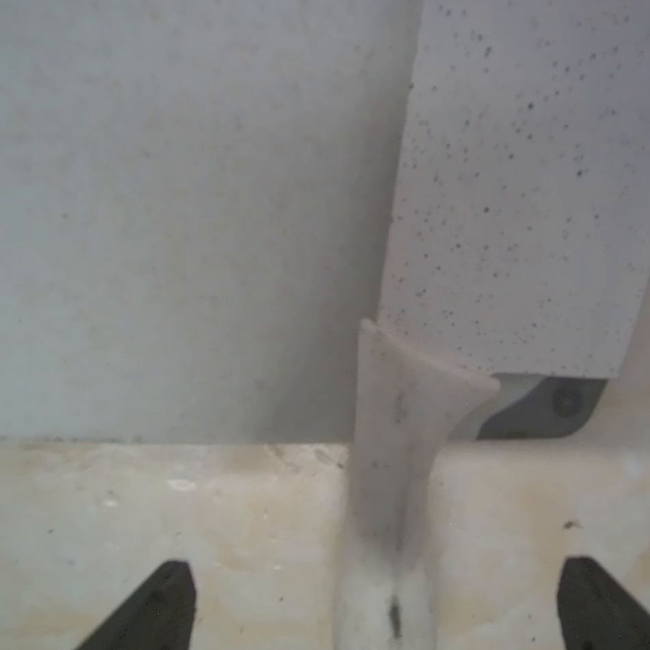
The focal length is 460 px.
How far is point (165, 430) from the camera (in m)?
0.112
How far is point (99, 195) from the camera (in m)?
0.098
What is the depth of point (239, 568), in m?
0.125
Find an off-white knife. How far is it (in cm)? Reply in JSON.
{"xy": [543, 117], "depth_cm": 9.9}
